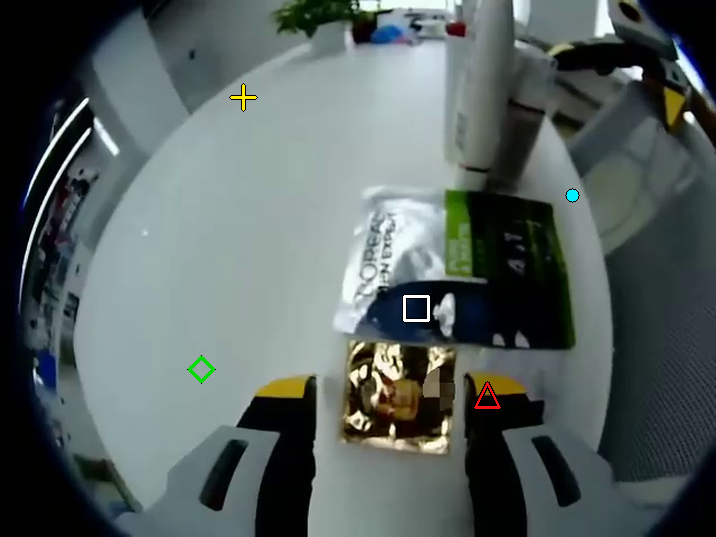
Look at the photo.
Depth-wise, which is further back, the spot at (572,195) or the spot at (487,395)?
the spot at (572,195)
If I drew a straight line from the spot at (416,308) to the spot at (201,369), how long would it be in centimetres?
17.7 centimeters
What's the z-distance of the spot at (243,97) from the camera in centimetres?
42.1 centimeters
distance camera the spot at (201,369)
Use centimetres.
14.1 centimeters
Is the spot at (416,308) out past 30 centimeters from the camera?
no
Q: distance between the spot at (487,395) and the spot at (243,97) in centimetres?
75.1 centimeters
